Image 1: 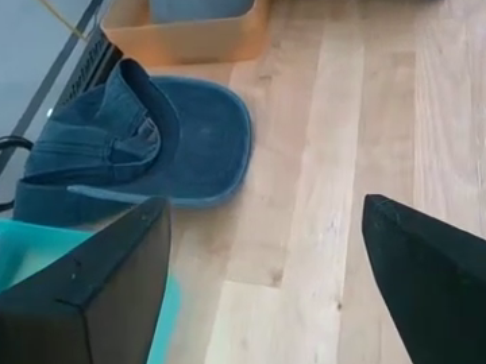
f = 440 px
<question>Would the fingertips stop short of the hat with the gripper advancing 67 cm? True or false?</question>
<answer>false</answer>
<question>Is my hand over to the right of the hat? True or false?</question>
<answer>true</answer>
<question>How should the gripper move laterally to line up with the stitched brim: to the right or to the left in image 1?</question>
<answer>left</answer>
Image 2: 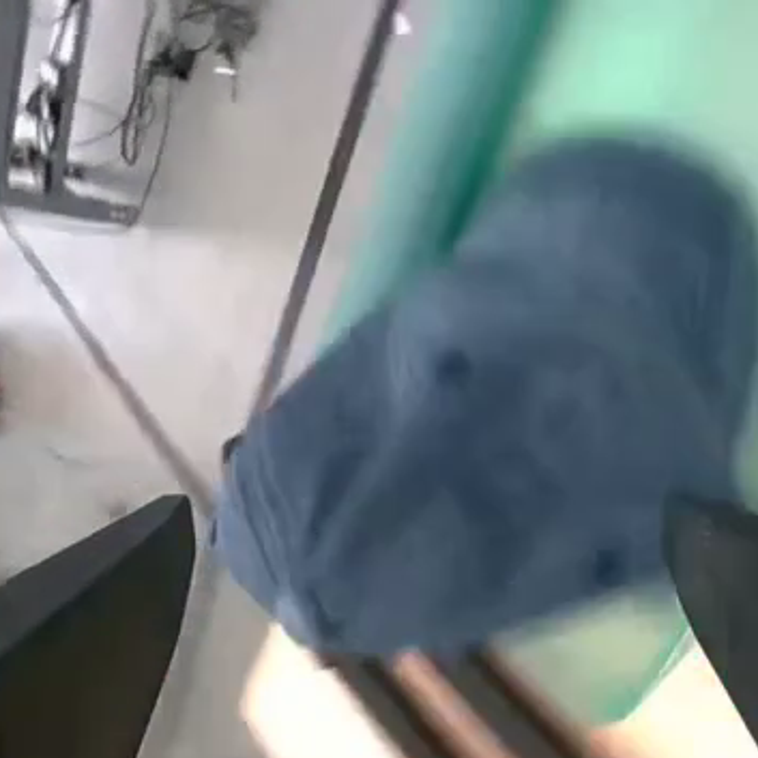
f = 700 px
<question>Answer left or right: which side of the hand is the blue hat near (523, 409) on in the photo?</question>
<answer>right</answer>
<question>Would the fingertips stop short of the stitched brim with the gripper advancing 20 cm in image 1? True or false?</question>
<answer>true</answer>
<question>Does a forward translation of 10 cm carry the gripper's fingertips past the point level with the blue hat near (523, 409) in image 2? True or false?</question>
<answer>true</answer>
